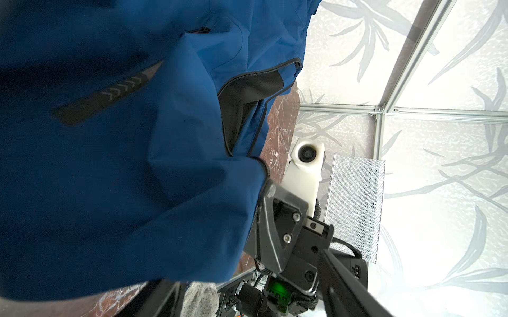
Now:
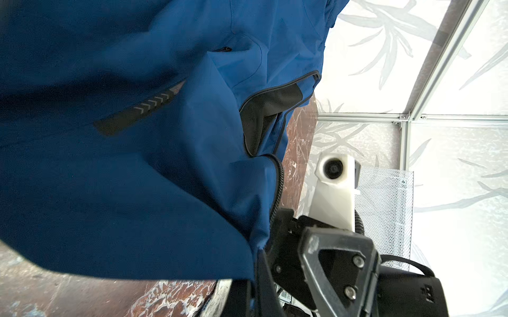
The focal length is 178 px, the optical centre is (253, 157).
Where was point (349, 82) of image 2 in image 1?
[330, 73]
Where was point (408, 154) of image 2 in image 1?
[381, 145]
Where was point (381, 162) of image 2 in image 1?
[357, 151]
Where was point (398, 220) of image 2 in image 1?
[370, 206]
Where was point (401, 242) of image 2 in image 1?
[371, 226]
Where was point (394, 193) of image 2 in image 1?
[367, 181]
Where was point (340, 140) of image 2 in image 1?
[320, 130]
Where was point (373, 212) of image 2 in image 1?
[348, 199]
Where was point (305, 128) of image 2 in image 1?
[287, 117]
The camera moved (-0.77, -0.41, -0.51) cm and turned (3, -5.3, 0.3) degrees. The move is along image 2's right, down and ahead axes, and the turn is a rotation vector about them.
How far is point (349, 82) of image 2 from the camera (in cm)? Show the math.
Match in image 1: (330, 73)
Lens distortion: small
With the camera's turn undone = (330, 73) rotated by (-3, 5.3, -0.3) degrees = (348, 80)
Disparity in y = 80 - 82 = -2 px, too small to triangulate
Estimated depth: about 72.4 cm
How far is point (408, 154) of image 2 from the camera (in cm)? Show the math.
Match in image 1: (381, 145)
Lens distortion: small
With the camera's turn undone = (381, 145) rotated by (-3, 5.3, -0.3) degrees = (407, 153)
Disparity in x = 407 - 408 = -1 px, too small to triangulate
Estimated depth: about 73.0 cm
